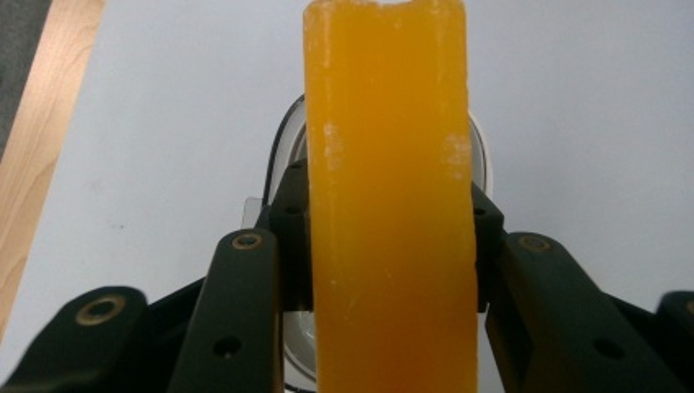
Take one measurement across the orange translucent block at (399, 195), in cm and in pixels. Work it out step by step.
Physical span ~ 3.4 cm
Edges: (309, 199), (468, 193)
Apparent span = sqrt((468 - 309)**2 + (199 - 193)**2) = 159 px
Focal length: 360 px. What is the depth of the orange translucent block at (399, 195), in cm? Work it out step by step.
Distance from the camera = focal length * physical span / apparent span = 360 * 3.4 / 159 = 7.7 cm
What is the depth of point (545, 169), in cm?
18.0
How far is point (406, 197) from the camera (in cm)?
7.4
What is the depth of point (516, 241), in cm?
7.7
